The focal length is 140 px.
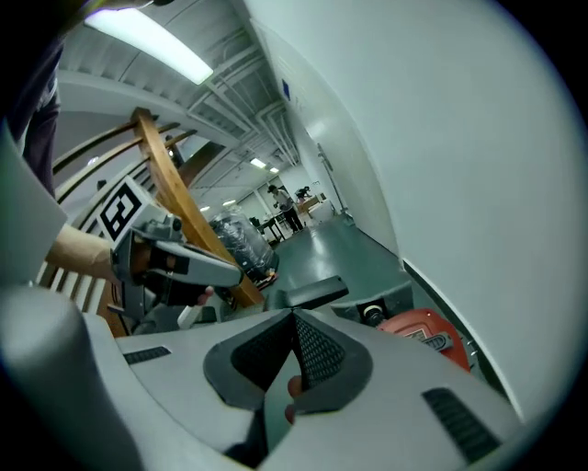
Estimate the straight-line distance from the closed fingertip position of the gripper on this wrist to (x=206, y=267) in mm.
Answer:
89

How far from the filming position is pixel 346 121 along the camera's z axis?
0.616 metres

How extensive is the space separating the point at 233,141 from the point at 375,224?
2924 millimetres

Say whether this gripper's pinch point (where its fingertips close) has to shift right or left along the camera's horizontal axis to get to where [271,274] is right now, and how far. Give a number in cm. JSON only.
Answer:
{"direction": "left", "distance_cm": 29.0}

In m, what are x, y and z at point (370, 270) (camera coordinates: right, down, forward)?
(0.632, 0.271, 1.036)

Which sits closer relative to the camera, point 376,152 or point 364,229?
point 376,152

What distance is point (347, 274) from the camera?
3.884ft

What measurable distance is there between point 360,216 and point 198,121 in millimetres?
2461

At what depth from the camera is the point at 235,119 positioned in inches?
67.86

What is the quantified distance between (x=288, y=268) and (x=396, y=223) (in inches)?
62.73

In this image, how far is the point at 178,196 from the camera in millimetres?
863

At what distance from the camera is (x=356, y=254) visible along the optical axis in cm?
136.2

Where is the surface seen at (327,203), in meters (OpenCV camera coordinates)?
(0.975, -0.984, 3.872)

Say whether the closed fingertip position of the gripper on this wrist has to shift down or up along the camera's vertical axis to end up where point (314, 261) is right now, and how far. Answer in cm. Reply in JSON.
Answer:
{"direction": "down", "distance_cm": 25.5}

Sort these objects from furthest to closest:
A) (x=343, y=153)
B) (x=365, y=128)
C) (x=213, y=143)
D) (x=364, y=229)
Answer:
(x=213, y=143) > (x=364, y=229) > (x=343, y=153) > (x=365, y=128)

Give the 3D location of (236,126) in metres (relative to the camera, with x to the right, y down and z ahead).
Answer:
(-1.155, -2.253, 2.240)

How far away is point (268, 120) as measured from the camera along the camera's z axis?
216.7 centimetres

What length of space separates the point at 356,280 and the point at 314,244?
1271 millimetres

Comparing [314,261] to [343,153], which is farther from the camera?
[314,261]

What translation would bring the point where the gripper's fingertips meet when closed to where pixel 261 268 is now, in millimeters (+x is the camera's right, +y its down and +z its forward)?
(-422, 349, 1681)

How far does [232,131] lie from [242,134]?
9.00 inches

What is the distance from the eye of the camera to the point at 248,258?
1.685 metres

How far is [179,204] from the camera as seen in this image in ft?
2.824

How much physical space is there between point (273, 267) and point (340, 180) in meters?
1.456

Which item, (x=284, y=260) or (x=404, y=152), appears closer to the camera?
(x=404, y=152)

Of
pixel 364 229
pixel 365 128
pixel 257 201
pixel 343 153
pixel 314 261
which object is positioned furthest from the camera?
pixel 257 201

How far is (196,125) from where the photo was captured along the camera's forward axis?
1.380 metres
